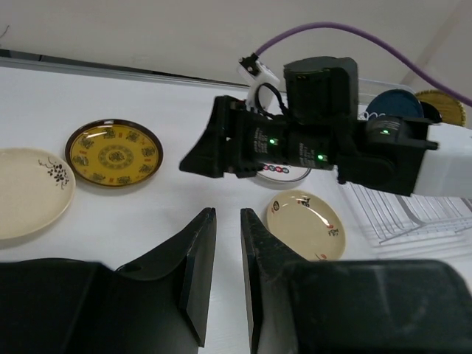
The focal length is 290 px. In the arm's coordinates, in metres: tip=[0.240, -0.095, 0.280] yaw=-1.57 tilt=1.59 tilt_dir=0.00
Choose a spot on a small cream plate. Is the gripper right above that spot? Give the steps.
Small cream plate: at (37, 180)
Going straight down, the gripper lands at: (170, 332)
Gap right in the picture ≈ -0.214 m
Gap up in the picture ≈ 0.179 m
Picture right, in the arm's axes = (cos(yaw), sin(yaw)) = (cos(-1.57), sin(-1.57)) = (0.001, -1.000)
Picture up, in the arm's axes = (-sin(yaw), cos(yaw)) = (1.000, 0.001)
Move = gap right × picture right + gap up × picture up = -0.214 × (0.001, -1.000) + 0.179 × (1.000, 0.001) = (0.179, 0.214) m
New position = tip + move = (0.240, -0.095) + (0.179, 0.214) = (0.419, 0.119) m
Length of the move = √(0.179² + 0.214²) = 0.279 m
Lined up (within 0.02 m)? 0.279 ≥ 0.02, so no
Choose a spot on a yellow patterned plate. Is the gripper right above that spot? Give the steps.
Yellow patterned plate: at (115, 153)
Going straight down, the gripper lands at: (170, 332)
Gap right in the picture ≈ -0.129 m
Gap up in the picture ≈ 0.260 m
Picture right, in the arm's axes = (cos(yaw), sin(yaw)) = (cos(-1.57), sin(-1.57)) = (0.001, -1.000)
Picture up, in the arm's axes = (-sin(yaw), cos(yaw)) = (1.000, 0.001)
Move = gap right × picture right + gap up × picture up = -0.129 × (0.001, -1.000) + 0.260 × (1.000, 0.001) = (0.260, 0.129) m
New position = tip + move = (0.240, -0.095) + (0.260, 0.129) = (0.500, 0.034) m
Length of the move = √(0.260² + 0.129²) = 0.290 m
Lined up (within 0.02 m)? 0.290 ≥ 0.02, so no
